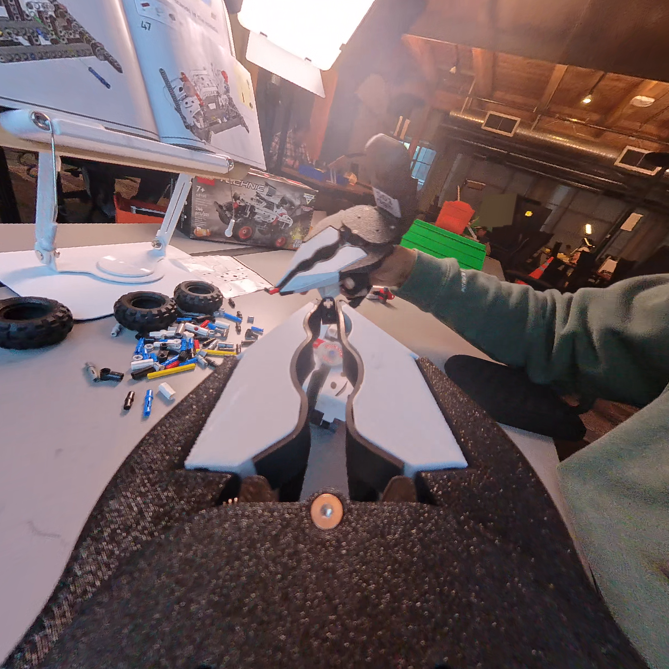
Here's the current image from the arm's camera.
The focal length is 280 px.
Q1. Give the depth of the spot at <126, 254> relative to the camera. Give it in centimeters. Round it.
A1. 40 cm

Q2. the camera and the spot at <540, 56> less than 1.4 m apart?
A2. no

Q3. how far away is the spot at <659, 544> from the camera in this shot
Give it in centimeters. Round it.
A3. 19 cm

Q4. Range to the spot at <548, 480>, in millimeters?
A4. 288 mm

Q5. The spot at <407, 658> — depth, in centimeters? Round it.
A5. 4 cm

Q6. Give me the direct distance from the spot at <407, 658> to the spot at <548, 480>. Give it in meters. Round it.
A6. 0.34 m

